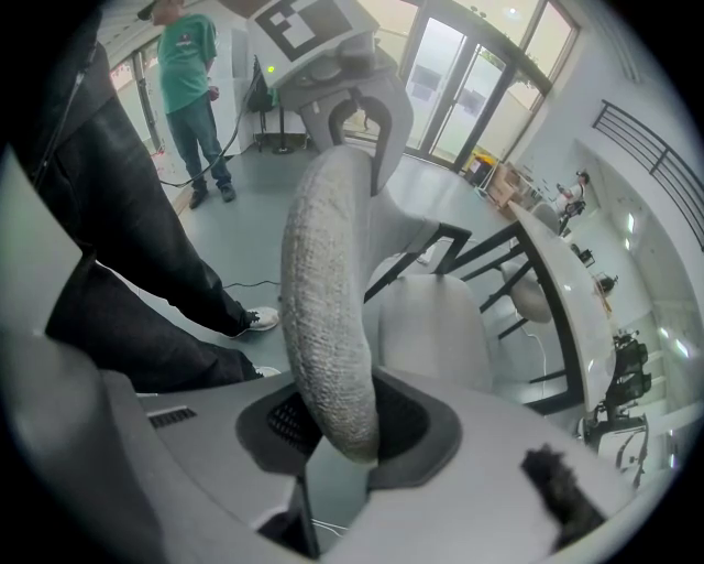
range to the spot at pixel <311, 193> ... 0.07 metres.
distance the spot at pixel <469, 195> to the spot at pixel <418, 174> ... 0.95 metres.
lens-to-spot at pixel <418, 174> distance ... 2.09 metres.
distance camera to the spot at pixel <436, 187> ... 2.00 metres.
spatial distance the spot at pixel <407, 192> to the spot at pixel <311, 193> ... 2.03 metres.
